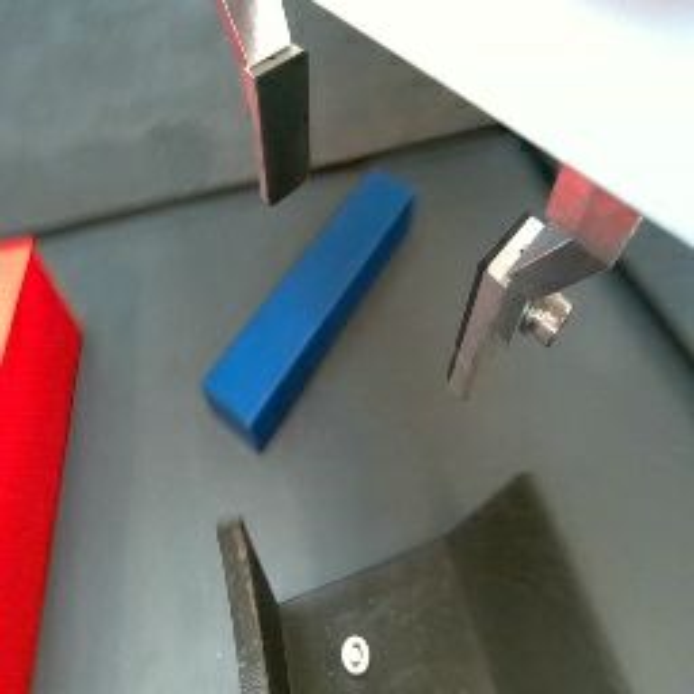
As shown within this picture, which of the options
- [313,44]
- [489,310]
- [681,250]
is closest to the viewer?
[489,310]

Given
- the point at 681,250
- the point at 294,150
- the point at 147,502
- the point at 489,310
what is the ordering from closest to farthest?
the point at 489,310 < the point at 294,150 < the point at 147,502 < the point at 681,250

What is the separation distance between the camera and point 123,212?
281mm

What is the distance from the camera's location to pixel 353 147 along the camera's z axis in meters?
0.298

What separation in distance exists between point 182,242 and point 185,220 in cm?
1.7

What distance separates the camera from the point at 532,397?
0.213 meters

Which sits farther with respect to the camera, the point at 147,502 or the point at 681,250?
the point at 681,250

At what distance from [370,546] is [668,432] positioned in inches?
5.91

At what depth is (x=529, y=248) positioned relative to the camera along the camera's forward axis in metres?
0.104

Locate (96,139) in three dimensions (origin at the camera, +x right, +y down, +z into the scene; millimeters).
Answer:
(-156, -102, 271)

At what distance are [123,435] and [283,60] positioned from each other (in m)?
0.152

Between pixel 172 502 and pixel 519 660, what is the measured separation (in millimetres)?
148

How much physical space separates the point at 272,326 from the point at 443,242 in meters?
0.121

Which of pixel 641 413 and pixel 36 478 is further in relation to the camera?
pixel 641 413

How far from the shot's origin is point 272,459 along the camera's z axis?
201mm

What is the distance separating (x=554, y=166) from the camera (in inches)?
11.47

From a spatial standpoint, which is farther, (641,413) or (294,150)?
(641,413)

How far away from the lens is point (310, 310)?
8.51 inches

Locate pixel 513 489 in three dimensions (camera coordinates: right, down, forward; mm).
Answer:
(64, 38, 155)

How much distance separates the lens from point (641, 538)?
0.586 ft

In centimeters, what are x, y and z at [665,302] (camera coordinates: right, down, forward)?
(17.4, -1.9, 22.4)

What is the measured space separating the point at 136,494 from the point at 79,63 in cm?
20.9

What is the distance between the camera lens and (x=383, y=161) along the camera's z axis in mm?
308
